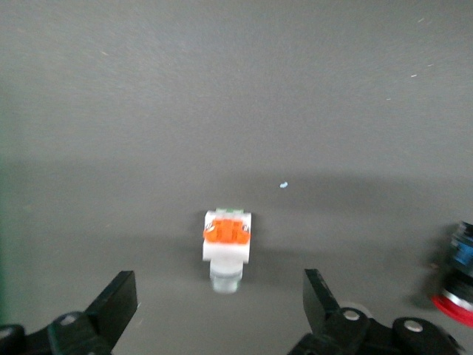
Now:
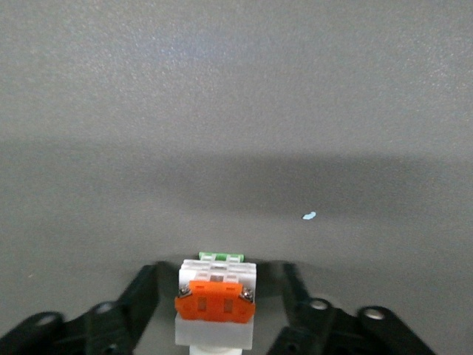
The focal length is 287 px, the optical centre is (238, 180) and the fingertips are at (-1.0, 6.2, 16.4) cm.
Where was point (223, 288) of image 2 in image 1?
[231, 223]
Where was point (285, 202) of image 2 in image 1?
[268, 176]
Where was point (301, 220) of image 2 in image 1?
[278, 187]
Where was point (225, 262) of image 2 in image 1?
[232, 213]
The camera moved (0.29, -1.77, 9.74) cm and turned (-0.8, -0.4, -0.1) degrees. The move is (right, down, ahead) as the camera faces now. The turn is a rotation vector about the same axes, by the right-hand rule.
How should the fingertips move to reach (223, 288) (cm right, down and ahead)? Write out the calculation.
In image 1: (231, 223)
Lens distortion: small
With the camera's turn undone = (231, 223) rotated by (0.8, 0.4, 0.1) degrees = (233, 219)
Parallax in y = 219 - 288 = -69 px
Pixels from centre = 219 - 180 = 39 px
Depth = (focal length × move down - pixels from centre × move ahead) / parallax = (287 × (-1.77) - 39 × 9.74) / (-69) = (-507.99 - 379.86) / (-69) = -887.85 / (-69) = 12.9 cm
Right of the camera = (x - centre x) × depth / focal length = (223 - 238) × 12.9 / 287 = -0.7 cm
Down from the camera = (y - centre y) × depth / focal length = (288 - 180) × 12.9 / 287 = 4.9 cm
From the fingertips = (right, down, depth) - fingertips = (-0.7, 4.9, 12.9) - (-1.0, 6.2, 16.4) = (0.3, -1.3, -3.5) cm
Is that point where the fingertips would close? maybe
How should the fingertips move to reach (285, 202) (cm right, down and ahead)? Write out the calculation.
In image 1: (268, 176)
Lens distortion: small
With the camera's turn undone = (268, 176) rotated by (0.8, 0.4, 0.1) degrees = (270, 172)
Parallax in y = 172 - 202 = -30 px
Pixels from centre = 172 - 180 = -8 px
Depth = (focal length × move down - pixels from centre × move ahead) / parallax = (287 × (-1.77) - (-8) × 9.74) / (-30) = (-507.99 - (-77.92)) / (-30) = -430.07 / (-30) = 14.3 cm
Right of the camera = (x - centre x) × depth / focal length = (285 - 238) × 14.3 / 287 = 2.3 cm
Down from the camera = (y - centre y) × depth / focal length = (202 - 180) × 14.3 / 287 = 1.1 cm
From the fingertips = (right, down, depth) - fingertips = (2.3, 1.1, 14.3) - (-1.0, 6.2, 16.4) = (3.3, -5.1, -2.1) cm
Is that point where the fingertips would close? no
